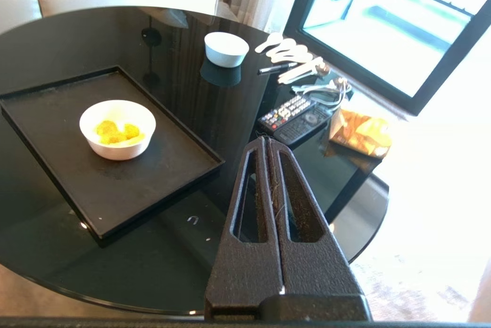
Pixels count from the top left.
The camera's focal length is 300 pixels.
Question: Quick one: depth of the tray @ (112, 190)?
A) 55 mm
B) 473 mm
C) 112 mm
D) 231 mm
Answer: B) 473 mm

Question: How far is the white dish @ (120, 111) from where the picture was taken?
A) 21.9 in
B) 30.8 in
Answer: A) 21.9 in

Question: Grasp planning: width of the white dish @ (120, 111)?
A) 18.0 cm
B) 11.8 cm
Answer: B) 11.8 cm

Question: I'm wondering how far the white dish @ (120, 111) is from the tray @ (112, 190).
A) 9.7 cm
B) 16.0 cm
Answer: B) 16.0 cm

